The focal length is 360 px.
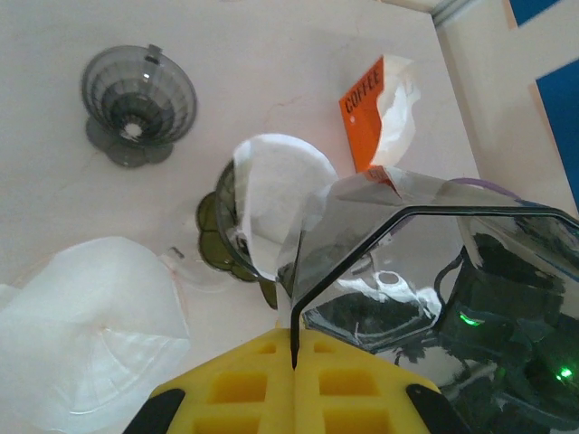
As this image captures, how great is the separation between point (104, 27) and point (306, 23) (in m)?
0.313

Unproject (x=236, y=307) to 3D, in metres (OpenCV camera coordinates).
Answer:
(-0.064, 0.109, 0.425)

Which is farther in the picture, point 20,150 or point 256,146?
point 20,150

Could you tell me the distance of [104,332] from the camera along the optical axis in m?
0.252

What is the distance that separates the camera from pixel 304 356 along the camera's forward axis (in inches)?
2.96

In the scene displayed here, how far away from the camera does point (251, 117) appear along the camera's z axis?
493 millimetres

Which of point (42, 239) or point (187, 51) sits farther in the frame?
point (187, 51)

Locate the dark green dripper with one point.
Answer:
(217, 227)

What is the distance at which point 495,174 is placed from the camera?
76.7 centimetres

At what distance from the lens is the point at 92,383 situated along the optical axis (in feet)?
0.714

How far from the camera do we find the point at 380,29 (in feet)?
2.234

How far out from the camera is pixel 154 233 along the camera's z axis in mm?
397

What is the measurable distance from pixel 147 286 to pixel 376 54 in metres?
0.605

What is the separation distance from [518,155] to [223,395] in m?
0.827

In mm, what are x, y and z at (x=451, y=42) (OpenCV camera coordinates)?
(370, -397, 806)

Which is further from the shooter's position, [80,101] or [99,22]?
[99,22]

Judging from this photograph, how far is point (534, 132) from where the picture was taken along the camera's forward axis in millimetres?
694

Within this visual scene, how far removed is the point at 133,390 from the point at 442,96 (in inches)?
29.73
